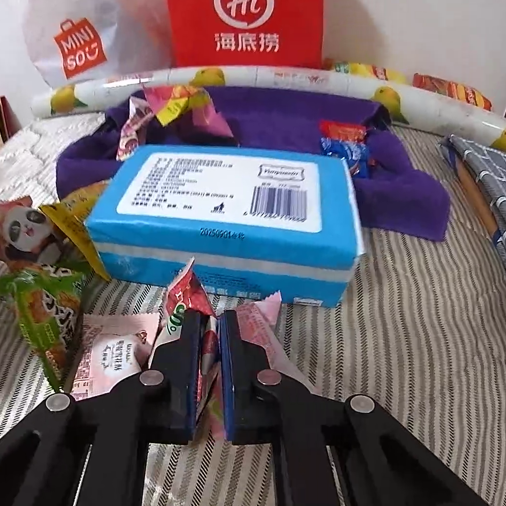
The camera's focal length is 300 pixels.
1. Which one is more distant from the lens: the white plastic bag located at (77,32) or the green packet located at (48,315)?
white plastic bag
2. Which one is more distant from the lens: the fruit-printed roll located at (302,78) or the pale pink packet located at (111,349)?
fruit-printed roll
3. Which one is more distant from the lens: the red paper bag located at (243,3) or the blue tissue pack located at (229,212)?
red paper bag
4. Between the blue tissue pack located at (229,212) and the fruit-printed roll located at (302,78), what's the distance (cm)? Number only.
29.5
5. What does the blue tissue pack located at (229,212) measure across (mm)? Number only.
98
